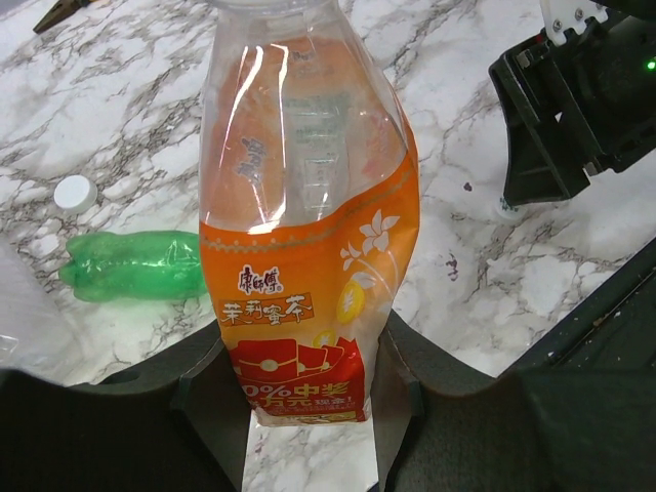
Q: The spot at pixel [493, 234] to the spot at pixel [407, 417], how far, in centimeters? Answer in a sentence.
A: The segment joining the spot at pixel [493, 234] and the spot at pixel [407, 417] has a length of 32.9 centimeters.
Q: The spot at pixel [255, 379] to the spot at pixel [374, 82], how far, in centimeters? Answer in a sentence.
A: The segment joining the spot at pixel [255, 379] and the spot at pixel [374, 82] has a length of 8.0 centimeters.
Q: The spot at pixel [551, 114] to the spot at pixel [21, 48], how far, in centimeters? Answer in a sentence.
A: The segment joining the spot at pixel [551, 114] and the spot at pixel [21, 48] has a length of 61.4 centimeters.
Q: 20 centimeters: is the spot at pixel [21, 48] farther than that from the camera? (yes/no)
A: yes
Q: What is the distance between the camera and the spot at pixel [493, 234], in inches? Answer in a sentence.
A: The spot at pixel [493, 234] lies at roughly 14.4 inches from the camera.
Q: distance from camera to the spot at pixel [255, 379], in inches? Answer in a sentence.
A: The estimated depth of the spot at pixel [255, 379] from the camera is 4.1 inches.
